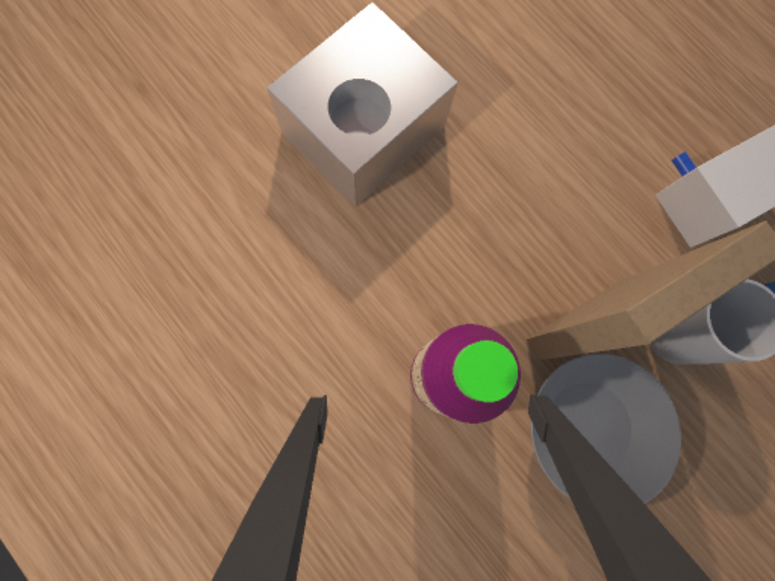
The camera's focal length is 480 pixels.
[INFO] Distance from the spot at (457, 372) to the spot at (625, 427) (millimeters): 187
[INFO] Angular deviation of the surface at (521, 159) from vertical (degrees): 90
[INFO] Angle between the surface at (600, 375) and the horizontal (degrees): 52
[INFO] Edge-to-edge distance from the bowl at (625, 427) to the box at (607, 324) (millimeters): 7
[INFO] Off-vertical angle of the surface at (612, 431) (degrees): 90
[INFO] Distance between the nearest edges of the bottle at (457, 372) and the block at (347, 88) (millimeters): 120
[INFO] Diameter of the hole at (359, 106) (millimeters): 43
